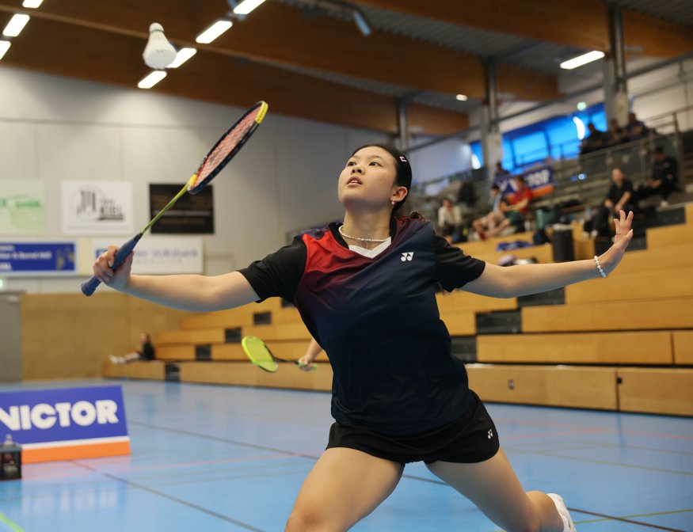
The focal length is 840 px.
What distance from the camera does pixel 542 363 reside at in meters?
10.1

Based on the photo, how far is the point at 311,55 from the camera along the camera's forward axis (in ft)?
60.1

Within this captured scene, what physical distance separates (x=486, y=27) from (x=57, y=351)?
1300cm

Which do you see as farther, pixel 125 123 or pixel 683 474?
pixel 125 123

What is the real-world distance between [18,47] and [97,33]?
181 cm

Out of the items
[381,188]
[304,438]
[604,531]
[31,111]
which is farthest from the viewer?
[31,111]

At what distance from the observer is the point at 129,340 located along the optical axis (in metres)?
21.9

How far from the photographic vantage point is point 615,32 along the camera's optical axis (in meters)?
18.3

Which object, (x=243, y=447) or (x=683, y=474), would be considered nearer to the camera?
(x=683, y=474)

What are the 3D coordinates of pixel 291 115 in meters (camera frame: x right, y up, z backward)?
(-1.56, 4.23, -23.70)

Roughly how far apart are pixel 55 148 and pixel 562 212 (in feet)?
42.3

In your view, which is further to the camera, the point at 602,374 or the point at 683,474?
the point at 602,374

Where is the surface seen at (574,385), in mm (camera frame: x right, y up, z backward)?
(2467, -1298, -9094)

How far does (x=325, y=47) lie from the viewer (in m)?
18.6

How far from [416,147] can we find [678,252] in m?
16.0

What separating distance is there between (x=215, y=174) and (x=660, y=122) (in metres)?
20.4

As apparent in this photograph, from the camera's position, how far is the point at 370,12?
1927cm

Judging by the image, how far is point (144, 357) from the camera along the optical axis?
2044 centimetres

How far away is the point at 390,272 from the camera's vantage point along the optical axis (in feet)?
8.54

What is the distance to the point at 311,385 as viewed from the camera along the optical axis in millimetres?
13773

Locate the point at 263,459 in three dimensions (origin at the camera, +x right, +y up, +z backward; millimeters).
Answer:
(-617, -1438, -6242)

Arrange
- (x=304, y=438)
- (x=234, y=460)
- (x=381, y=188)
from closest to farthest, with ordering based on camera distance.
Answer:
(x=381, y=188)
(x=234, y=460)
(x=304, y=438)

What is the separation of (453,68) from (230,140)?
19040 mm
